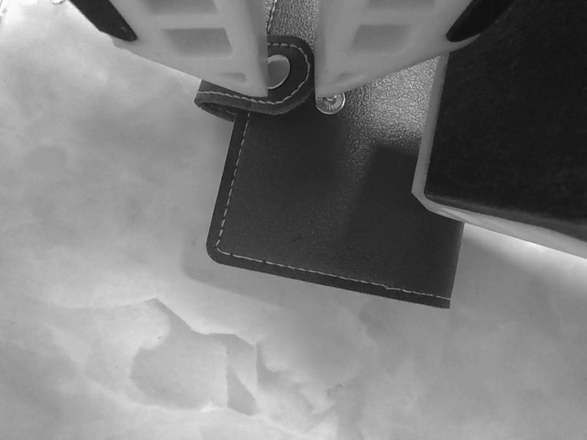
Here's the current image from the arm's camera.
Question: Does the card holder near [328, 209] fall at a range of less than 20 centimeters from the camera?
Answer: Yes.

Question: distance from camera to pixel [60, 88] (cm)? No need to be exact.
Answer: Approx. 11 centimeters.

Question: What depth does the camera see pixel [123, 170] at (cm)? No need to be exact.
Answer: Approx. 11 centimeters.

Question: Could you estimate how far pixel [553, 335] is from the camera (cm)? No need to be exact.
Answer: Approx. 12 centimeters.

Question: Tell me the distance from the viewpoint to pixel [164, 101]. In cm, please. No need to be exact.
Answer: Approx. 12 centimeters.

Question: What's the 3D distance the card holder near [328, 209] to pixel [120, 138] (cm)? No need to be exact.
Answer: Approx. 7 centimeters.

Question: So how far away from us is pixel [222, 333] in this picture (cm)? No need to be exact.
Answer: Approx. 11 centimeters.

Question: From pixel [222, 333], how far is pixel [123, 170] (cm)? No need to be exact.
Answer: Approx. 6 centimeters.

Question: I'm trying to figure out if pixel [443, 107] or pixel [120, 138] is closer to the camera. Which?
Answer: Pixel [443, 107].

